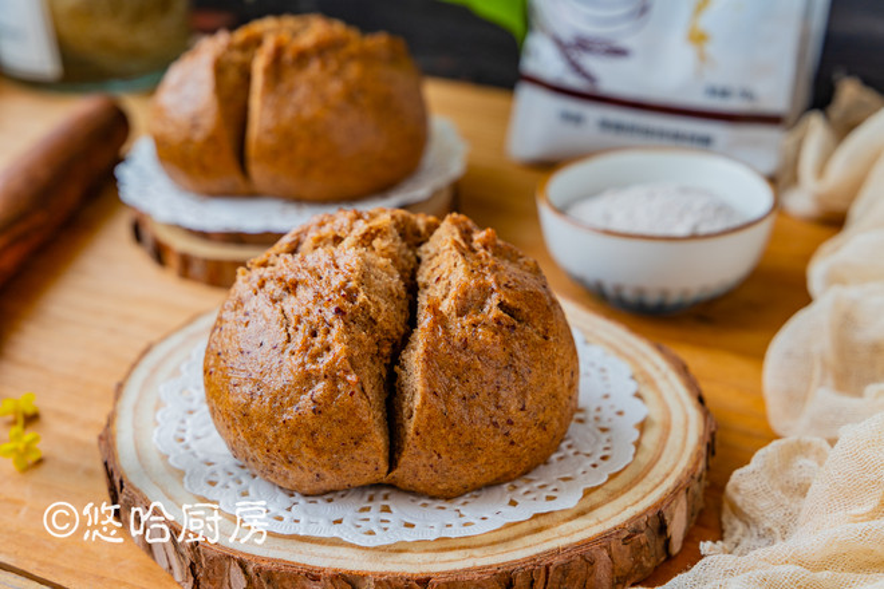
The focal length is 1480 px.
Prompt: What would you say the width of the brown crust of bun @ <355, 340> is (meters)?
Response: 0.09 meters.

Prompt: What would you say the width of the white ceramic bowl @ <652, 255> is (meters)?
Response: 0.07 meters.

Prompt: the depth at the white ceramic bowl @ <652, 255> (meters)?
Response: 0.45 meters.

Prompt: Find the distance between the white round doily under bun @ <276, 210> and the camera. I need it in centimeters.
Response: 50 centimeters.

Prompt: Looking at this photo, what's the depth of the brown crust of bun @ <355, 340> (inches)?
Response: 14 inches.

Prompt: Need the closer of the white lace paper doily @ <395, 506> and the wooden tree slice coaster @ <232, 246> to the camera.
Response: The white lace paper doily.

